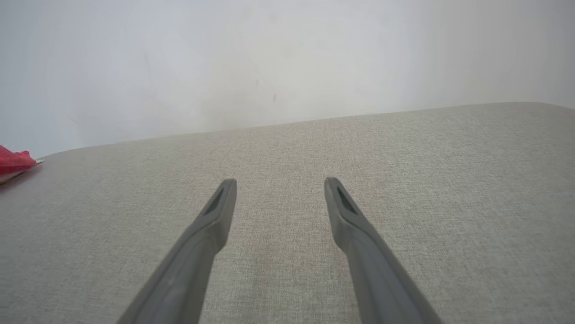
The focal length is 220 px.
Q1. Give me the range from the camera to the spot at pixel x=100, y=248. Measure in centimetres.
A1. approximately 18.6 cm

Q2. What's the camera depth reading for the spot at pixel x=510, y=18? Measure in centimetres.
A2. approximately 38.1 cm

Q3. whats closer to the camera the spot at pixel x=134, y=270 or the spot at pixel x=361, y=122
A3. the spot at pixel x=134, y=270

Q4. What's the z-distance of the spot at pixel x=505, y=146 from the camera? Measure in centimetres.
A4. approximately 22.4 cm

